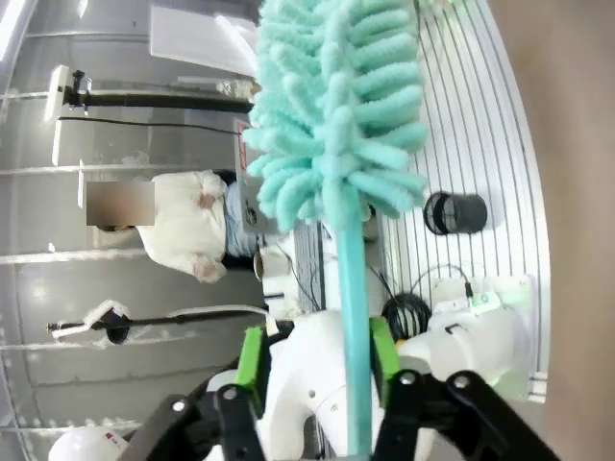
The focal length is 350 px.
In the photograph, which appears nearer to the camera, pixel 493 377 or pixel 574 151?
pixel 574 151

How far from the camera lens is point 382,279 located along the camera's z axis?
0.742 m

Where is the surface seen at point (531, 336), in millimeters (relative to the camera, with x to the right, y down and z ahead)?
(341, 140, 419)

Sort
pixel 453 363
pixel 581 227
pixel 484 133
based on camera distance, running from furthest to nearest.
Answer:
pixel 484 133, pixel 453 363, pixel 581 227

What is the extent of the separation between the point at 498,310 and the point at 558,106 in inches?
11.86

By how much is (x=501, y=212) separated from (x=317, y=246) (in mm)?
547

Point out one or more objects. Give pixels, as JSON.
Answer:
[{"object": "turquoise handle", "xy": [352, 317]}]

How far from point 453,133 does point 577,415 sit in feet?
1.616

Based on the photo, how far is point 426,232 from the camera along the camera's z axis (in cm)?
63.8

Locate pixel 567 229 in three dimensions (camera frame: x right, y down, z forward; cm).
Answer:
(32.8, -1.4, 33.7)

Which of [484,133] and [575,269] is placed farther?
[484,133]

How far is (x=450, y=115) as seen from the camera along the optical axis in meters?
0.562

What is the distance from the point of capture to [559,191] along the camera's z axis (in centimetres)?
34.6

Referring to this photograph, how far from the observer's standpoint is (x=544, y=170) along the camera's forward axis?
14.50 inches

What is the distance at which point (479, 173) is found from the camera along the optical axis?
510mm

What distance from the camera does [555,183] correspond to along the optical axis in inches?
13.88

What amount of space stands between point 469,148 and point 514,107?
114mm

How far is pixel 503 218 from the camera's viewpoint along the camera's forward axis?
18.65 inches
